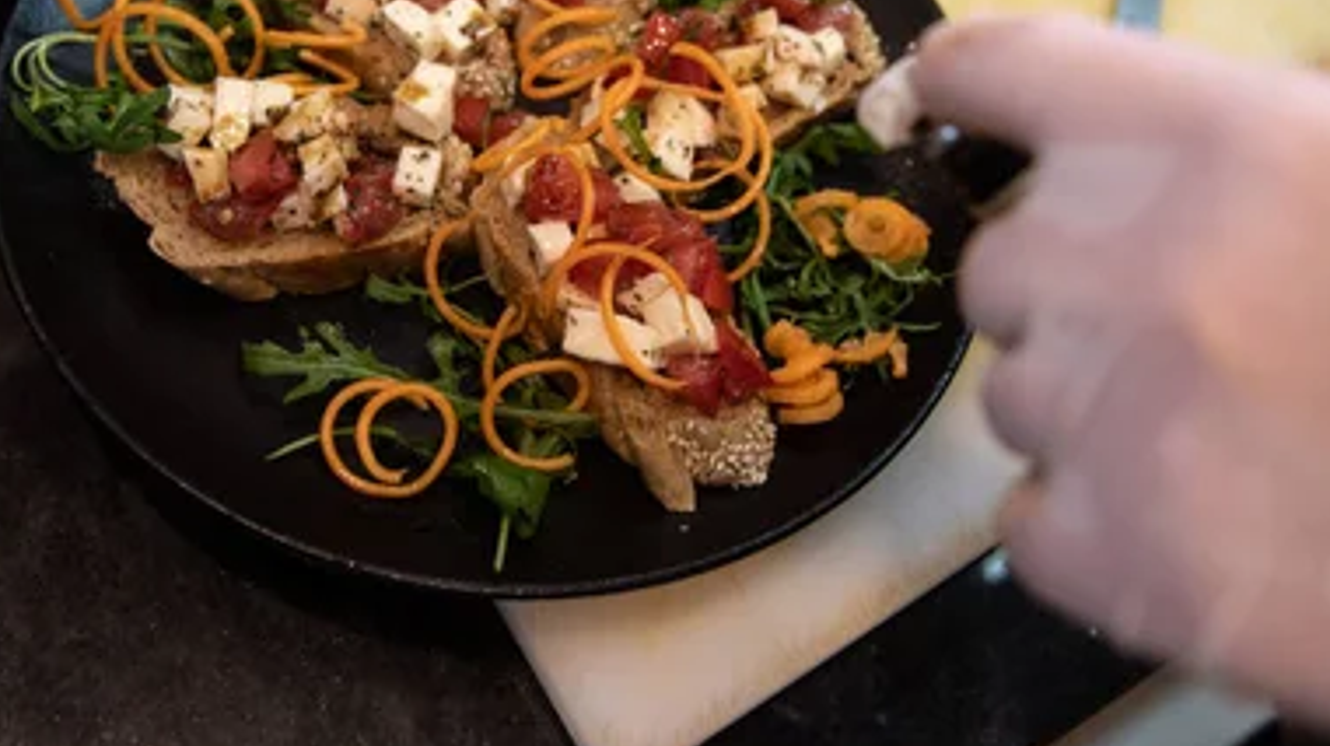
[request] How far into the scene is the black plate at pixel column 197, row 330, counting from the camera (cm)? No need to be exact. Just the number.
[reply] 55
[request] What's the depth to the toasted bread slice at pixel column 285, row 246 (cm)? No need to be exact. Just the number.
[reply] 56
